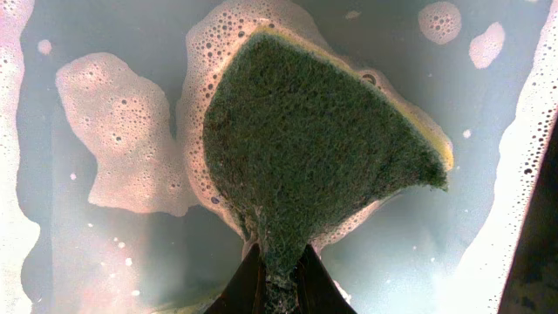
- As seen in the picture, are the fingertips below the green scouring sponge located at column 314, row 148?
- yes
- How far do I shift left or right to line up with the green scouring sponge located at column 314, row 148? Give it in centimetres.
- right 1.0 centimetres
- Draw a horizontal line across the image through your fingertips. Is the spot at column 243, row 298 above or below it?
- below
